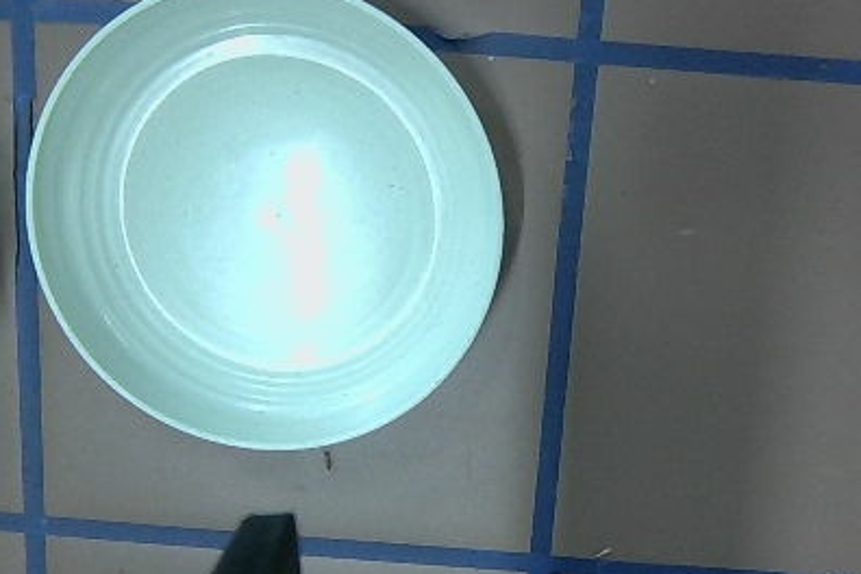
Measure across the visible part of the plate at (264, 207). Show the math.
Physical span ≈ 19.7 cm
Opposite edges: (27, 210), (501, 210)
Span in pixels = 501 - 27 = 474 px
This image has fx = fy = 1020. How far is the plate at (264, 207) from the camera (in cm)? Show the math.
Distance from the camera = focal length × physical span / span in pixels = 1020 × 19.7 / 474 = 42.4 cm
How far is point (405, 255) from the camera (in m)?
0.44
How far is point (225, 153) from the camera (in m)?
0.43
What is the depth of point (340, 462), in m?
0.47
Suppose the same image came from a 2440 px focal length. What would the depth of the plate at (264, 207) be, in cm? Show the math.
Distance from the camera = focal length × physical span / span in pixels = 2440 × 19.7 / 474 = 101.4 cm
